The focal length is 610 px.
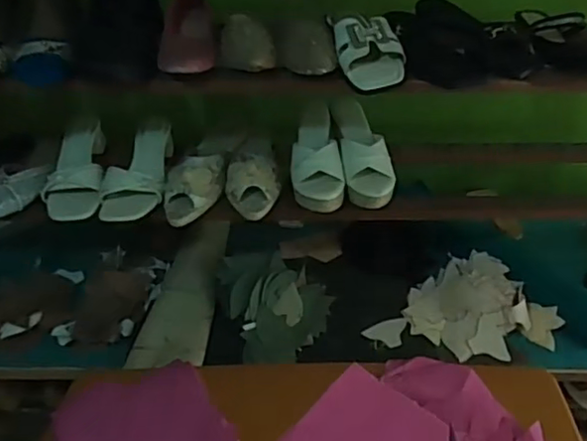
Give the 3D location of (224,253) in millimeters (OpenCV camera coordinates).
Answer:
(-129, 62, 1154)

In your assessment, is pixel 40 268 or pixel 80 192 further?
pixel 40 268

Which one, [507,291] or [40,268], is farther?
[40,268]

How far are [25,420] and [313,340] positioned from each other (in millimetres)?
717

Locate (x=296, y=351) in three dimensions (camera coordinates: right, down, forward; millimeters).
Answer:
(7, 223, 1046)

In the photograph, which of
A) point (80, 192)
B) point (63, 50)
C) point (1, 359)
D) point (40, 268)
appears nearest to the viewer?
point (63, 50)

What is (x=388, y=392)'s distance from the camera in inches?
16.05

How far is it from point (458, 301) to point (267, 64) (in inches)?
22.35

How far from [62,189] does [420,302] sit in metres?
0.640

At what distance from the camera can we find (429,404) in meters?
0.889

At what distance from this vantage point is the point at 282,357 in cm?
104.1

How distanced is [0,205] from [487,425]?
0.797 meters

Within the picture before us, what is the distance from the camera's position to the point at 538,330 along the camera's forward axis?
3.459ft

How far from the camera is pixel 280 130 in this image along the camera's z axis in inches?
42.71

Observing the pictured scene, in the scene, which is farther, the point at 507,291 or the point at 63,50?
the point at 507,291

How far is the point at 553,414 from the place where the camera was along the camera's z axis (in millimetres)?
847

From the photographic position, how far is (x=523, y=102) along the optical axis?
3.981 ft

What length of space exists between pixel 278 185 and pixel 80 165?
32.1 centimetres

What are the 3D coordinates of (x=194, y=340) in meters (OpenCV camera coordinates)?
(-0.166, 0.203, 1.050)

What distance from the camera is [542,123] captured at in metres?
1.207

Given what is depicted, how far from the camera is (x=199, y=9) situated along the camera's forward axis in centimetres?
93.2

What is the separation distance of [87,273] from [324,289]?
1.545ft

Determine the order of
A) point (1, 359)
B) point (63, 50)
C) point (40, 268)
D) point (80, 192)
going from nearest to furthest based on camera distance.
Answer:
point (63, 50)
point (80, 192)
point (1, 359)
point (40, 268)
